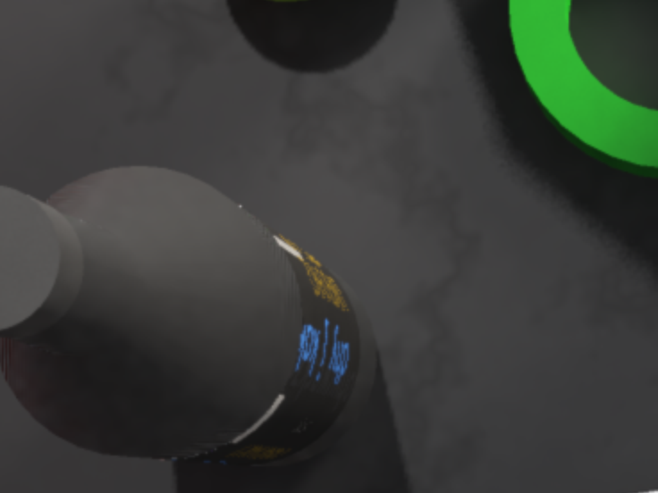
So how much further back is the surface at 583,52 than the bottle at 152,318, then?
227 millimetres
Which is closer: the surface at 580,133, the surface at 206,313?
The surface at 206,313
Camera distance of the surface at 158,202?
500 millimetres
